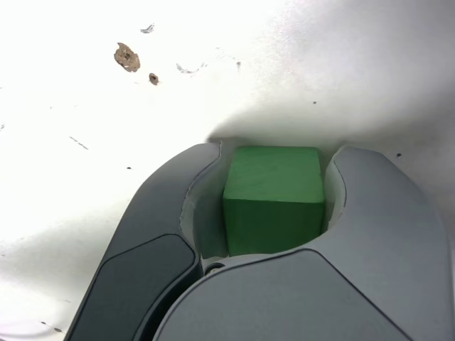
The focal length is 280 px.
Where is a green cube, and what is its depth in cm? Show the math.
Location: (274, 192)
Endpoints: (223, 202), (324, 196)
Span in the image = √((324 − 223)² + (202 − 196)²) = 101 px
Physical span ≈ 3.9 cm
Depth = focal length × physical span ÷ span in the image = 280 × 3.9 ÷ 101 = 10.8 cm
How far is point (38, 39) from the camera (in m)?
0.128
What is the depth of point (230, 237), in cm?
12.0
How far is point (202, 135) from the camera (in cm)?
14.3
